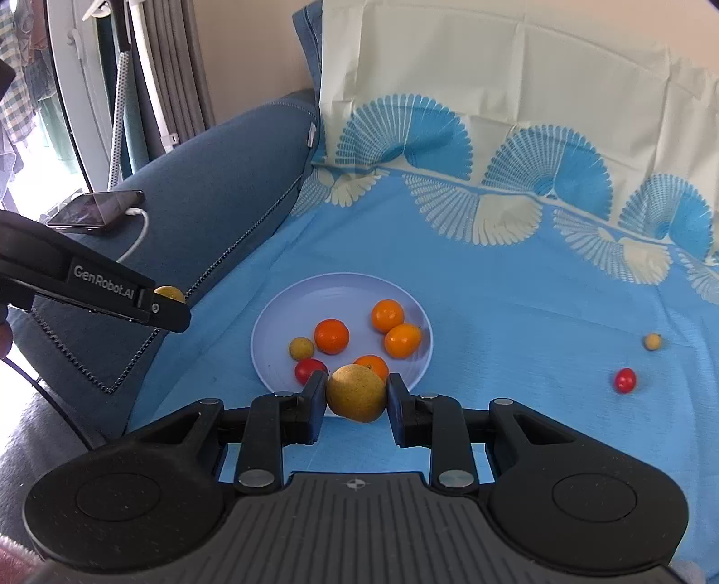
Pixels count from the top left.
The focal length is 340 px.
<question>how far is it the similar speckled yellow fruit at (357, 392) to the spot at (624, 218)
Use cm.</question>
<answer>I'd say 65.9 cm.</answer>
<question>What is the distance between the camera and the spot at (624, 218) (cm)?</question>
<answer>Approximately 49.6 cm.</answer>
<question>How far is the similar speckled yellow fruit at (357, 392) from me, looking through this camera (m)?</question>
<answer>Close to 0.122 m.</answer>
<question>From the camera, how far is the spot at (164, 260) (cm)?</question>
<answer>Maybe 34.4 cm.</answer>
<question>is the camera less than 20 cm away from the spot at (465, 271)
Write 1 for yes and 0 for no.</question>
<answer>0</answer>
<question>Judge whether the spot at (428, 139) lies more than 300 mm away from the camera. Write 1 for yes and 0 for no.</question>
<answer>1</answer>
